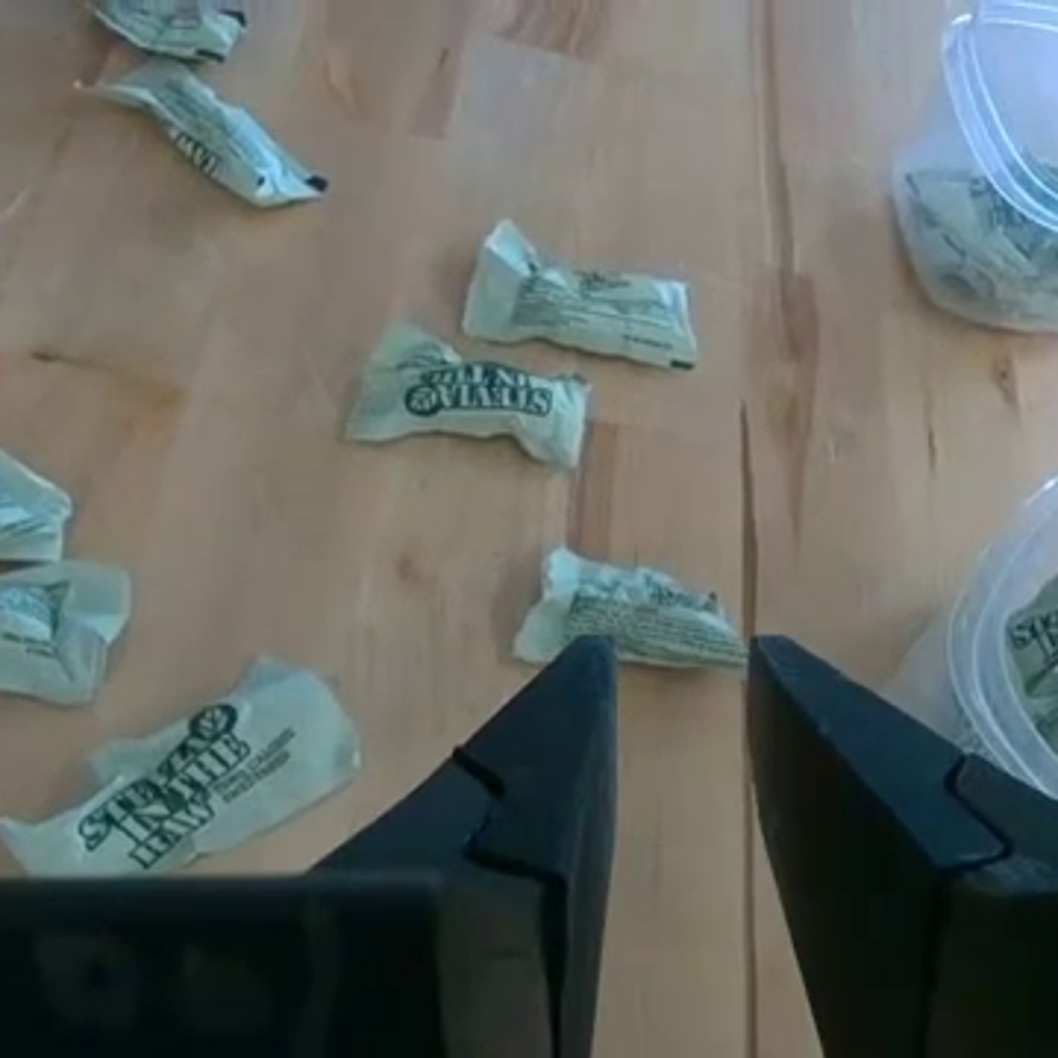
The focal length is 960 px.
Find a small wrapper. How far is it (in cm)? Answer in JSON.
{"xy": [612, 312], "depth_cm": 24.2}
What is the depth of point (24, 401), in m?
0.198
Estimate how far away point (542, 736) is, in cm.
7.9
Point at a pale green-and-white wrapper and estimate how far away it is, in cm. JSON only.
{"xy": [19, 630], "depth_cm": 17.0}
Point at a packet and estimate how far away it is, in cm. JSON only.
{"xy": [210, 780], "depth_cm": 17.2}
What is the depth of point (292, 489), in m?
0.206
